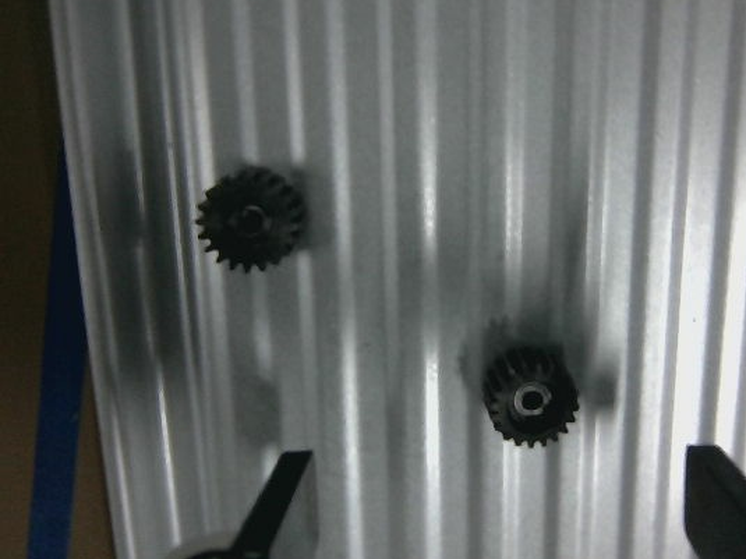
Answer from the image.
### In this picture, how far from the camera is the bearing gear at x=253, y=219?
approx. 13.7 centimetres

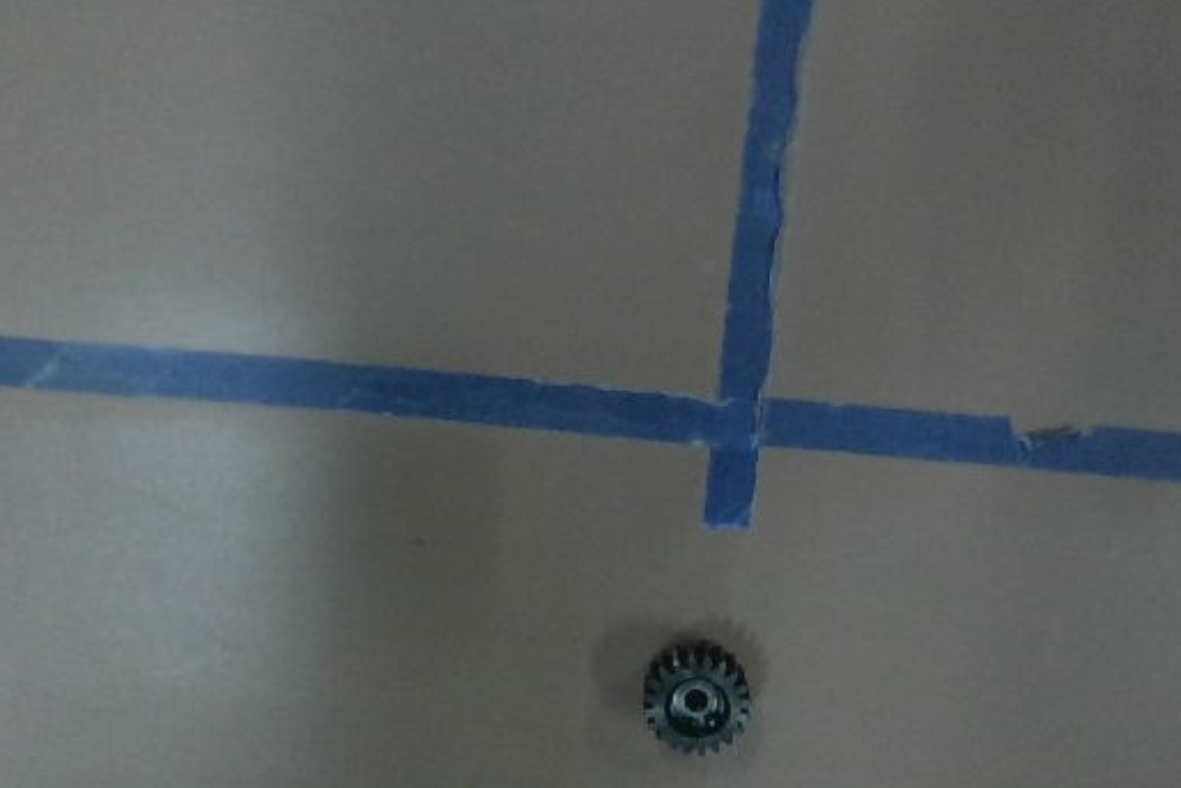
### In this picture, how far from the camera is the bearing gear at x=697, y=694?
approx. 22.2 centimetres

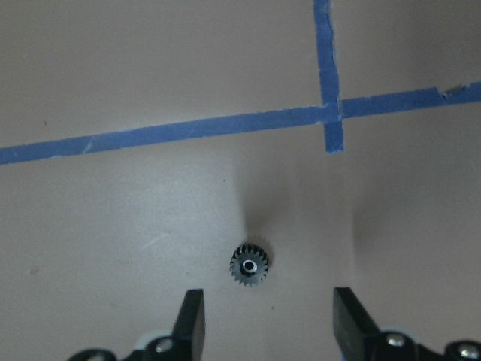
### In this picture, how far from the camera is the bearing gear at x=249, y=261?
approx. 19.7 centimetres

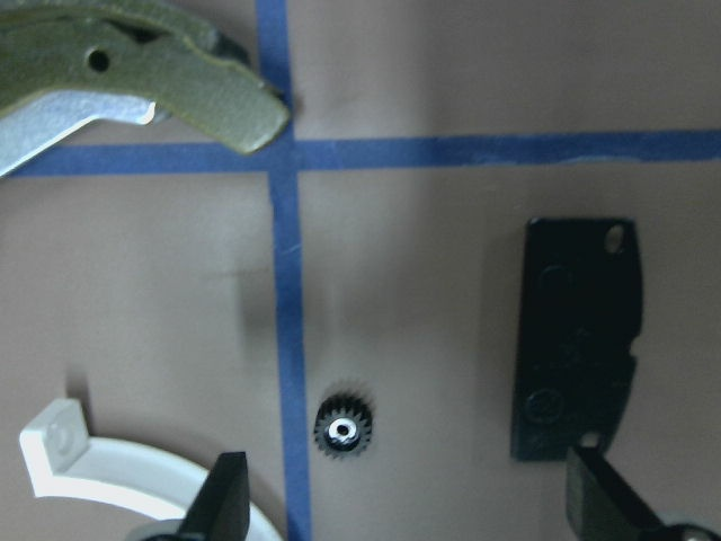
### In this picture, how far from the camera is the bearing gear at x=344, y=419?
approx. 19.3 centimetres

